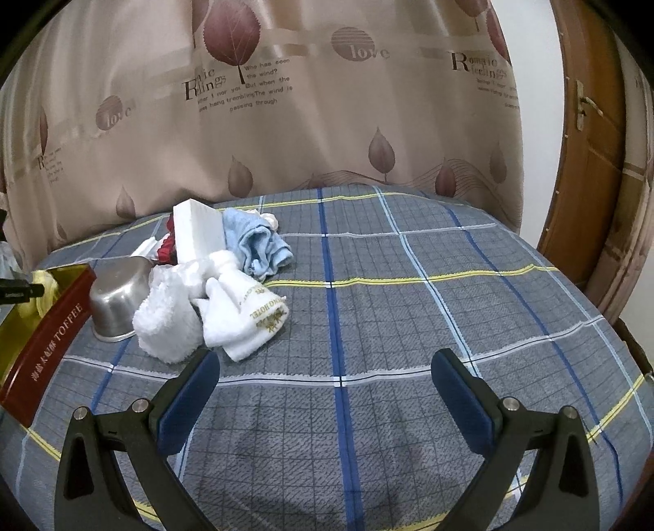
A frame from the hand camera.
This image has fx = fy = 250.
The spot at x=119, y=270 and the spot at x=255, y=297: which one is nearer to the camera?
The spot at x=255, y=297.
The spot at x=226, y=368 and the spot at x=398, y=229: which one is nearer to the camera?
The spot at x=226, y=368.
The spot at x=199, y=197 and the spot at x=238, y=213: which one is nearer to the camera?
The spot at x=238, y=213.
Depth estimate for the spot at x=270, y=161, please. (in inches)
16.1 in.
